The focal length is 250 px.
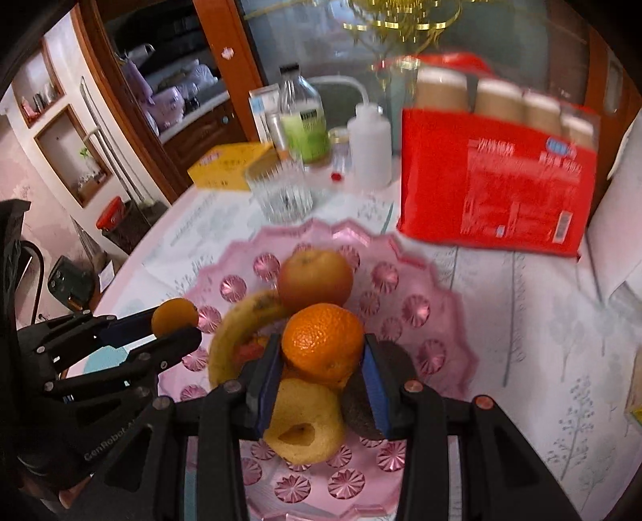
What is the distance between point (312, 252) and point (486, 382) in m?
0.214

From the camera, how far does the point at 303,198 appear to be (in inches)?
13.62

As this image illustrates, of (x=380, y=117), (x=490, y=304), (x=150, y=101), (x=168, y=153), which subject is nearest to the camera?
(x=490, y=304)

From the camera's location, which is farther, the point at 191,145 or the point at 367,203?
the point at 191,145

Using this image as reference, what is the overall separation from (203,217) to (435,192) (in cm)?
38.4

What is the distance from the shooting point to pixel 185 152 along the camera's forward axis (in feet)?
3.428

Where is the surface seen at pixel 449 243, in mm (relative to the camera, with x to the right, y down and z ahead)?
(148, -38, 258)

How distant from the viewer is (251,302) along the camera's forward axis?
22.7cm

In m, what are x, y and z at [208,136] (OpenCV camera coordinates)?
(-0.650, -0.802, 1.134)

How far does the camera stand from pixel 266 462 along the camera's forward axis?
0.521 feet

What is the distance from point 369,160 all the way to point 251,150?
239 millimetres

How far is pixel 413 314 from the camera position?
0.666 feet

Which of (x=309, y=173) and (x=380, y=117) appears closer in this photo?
(x=380, y=117)

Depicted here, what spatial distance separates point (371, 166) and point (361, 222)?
91mm

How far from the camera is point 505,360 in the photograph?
0.629ft

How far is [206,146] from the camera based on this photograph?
1.149 meters

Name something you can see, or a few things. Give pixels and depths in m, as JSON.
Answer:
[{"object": "yellow pear", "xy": [305, 429], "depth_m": 0.146}, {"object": "red-yellow apple", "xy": [315, 276], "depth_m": 0.191}, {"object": "banana", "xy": [235, 333], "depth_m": 0.211}, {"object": "dark avocado", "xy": [361, 409], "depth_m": 0.145}, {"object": "orange", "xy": [175, 317], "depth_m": 0.143}, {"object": "pink scalloped fruit tray", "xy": [433, 288], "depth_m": 0.188}]

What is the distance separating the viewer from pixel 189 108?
3.188ft
